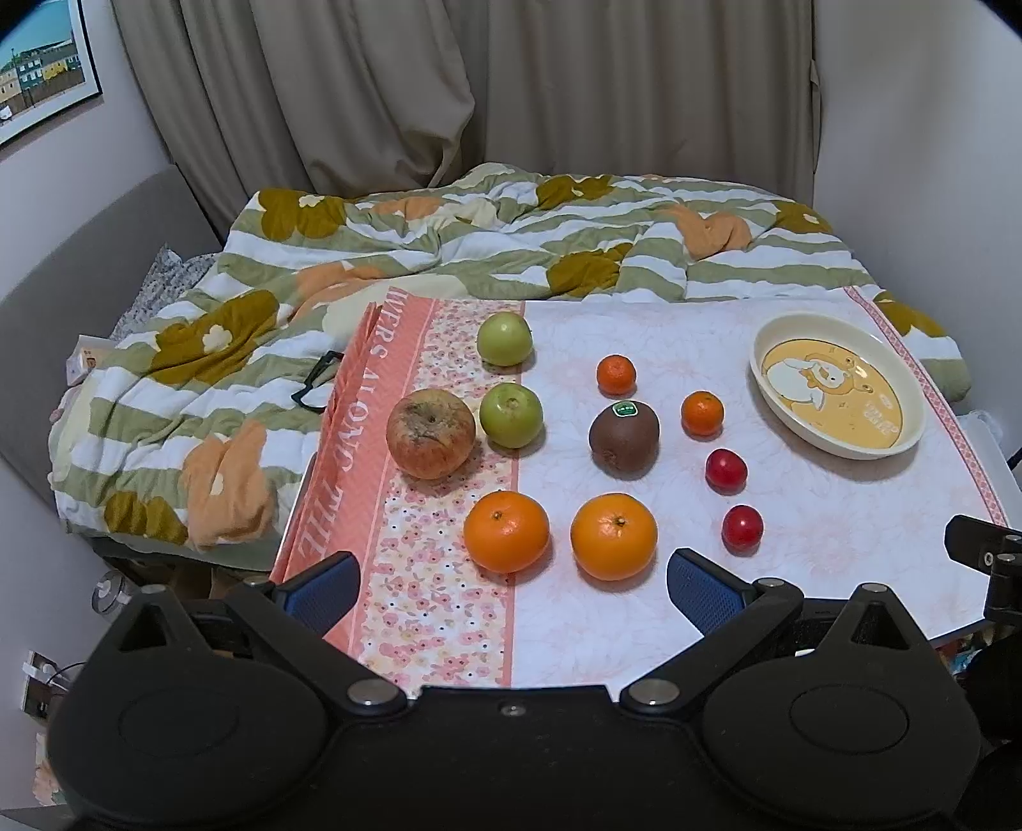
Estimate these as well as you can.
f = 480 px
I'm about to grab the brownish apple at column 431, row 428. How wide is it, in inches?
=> I'd estimate 2.8in.
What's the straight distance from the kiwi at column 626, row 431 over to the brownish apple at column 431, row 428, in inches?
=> That's roughly 5.9in.
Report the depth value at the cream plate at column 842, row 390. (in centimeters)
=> Around 40.0cm.
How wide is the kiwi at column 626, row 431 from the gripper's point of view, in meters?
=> roughly 0.056m
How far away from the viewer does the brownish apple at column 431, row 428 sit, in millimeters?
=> Close to 360mm.
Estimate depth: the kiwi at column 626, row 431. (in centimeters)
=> The camera is 36.1cm from the kiwi at column 626, row 431.
